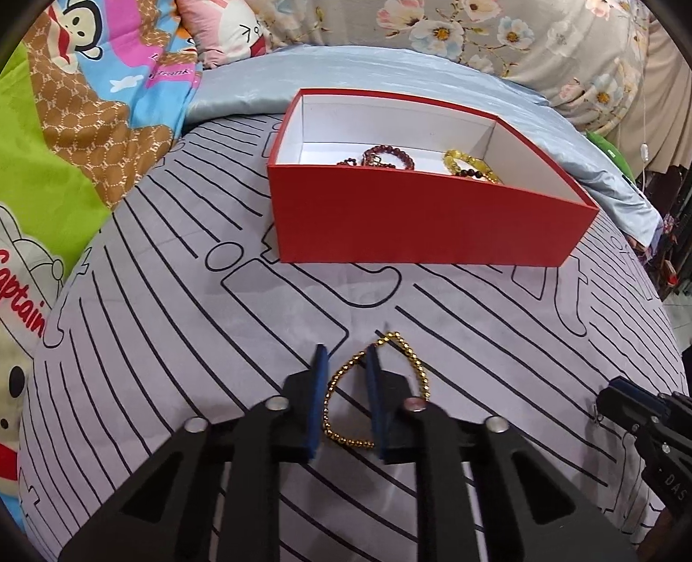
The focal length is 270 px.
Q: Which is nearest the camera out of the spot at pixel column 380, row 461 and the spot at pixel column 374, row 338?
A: spot at pixel column 380, row 461
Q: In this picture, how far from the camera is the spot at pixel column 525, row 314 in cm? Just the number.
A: 14.9
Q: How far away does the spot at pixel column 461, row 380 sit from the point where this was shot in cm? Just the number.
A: 12.2
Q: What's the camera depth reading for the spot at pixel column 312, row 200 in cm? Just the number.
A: 12.4
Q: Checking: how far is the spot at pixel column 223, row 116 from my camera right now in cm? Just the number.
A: 32.0
